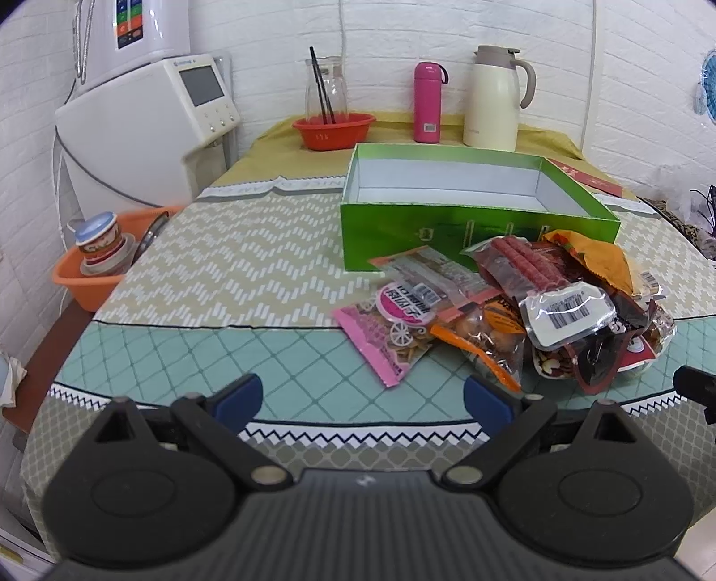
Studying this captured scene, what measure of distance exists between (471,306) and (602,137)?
0.921 meters

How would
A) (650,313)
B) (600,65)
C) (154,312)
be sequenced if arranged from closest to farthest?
(650,313) → (154,312) → (600,65)

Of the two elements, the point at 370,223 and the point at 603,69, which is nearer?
the point at 370,223

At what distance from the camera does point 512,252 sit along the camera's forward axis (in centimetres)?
22.0

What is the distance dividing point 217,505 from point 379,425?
6.07 inches

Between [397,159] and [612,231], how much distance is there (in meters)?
0.295

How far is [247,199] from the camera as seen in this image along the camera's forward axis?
0.460 meters

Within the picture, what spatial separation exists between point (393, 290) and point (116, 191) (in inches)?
30.50

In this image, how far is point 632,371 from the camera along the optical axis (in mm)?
204

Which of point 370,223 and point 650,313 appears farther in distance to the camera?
point 370,223

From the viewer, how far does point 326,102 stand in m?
0.618

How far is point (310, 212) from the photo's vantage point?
415 mm

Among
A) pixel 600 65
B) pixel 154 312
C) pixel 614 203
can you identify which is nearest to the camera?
pixel 154 312

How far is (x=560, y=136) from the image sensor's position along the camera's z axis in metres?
0.720

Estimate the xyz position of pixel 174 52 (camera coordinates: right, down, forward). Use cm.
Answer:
(-42.3, -53.2, 48.3)

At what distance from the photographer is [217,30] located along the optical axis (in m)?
0.573

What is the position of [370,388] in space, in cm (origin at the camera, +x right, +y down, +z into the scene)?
(0.1, 5.9, 21.3)

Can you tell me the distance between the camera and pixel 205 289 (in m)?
0.296

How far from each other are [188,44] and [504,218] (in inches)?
31.27

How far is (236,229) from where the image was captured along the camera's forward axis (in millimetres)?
387

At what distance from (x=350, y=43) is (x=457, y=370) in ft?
2.553

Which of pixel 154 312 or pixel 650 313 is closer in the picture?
pixel 650 313

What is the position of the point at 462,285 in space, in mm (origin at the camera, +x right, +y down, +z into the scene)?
(63, -8, 221)
